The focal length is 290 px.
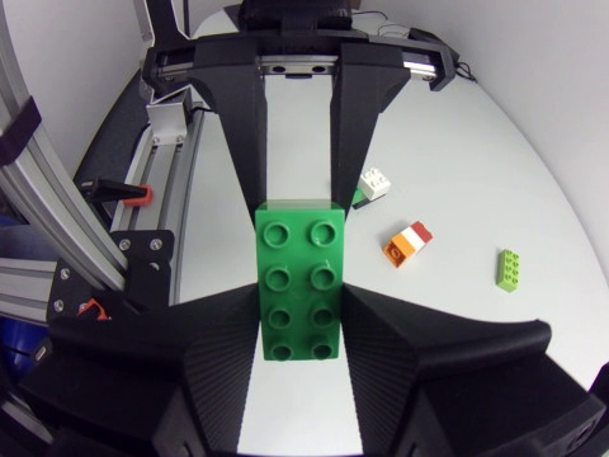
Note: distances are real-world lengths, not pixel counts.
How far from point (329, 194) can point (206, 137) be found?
23.2cm

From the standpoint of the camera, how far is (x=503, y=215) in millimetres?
446

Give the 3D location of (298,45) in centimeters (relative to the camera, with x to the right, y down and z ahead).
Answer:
(-0.3, -8.4, 11.3)

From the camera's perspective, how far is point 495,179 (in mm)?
501

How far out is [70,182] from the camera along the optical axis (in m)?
0.132

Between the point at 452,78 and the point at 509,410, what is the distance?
0.147 meters

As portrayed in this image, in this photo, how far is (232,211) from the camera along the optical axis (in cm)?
37.8

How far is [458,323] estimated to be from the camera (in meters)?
0.050

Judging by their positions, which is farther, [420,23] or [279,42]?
[420,23]

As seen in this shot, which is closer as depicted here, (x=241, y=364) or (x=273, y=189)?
(x=241, y=364)

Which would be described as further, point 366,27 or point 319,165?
point 366,27

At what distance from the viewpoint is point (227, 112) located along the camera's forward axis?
10.9cm

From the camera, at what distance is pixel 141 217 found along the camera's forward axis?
1.008 ft

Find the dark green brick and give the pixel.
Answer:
[300, 274]

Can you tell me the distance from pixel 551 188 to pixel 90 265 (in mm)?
878

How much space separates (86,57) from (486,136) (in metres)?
2.008

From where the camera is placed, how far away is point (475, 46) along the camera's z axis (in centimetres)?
77.5

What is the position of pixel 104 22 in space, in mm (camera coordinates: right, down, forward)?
(-1325, -1330, 1179)
